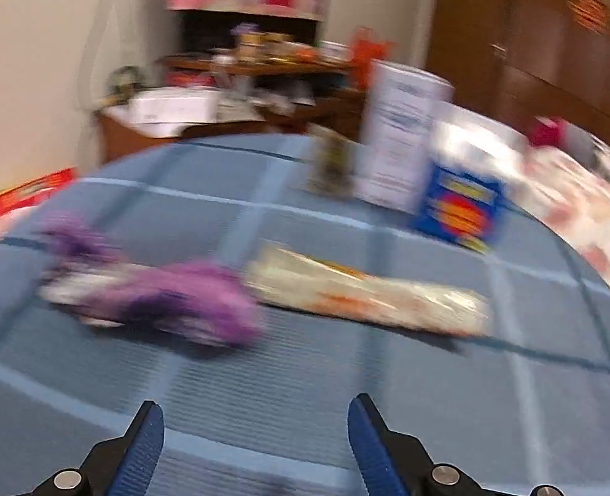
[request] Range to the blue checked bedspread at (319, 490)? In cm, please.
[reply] Roughly 14.0 centimeters.
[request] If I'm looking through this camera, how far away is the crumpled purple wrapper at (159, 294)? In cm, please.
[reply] Around 18.3 centimeters.
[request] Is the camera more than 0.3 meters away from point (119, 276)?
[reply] no
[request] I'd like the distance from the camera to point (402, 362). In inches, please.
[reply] Approximately 8.2 inches.
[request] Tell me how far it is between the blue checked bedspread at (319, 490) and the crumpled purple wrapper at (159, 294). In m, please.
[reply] Around 0.124 meters.
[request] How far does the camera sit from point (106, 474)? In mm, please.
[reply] Around 65 millimeters.
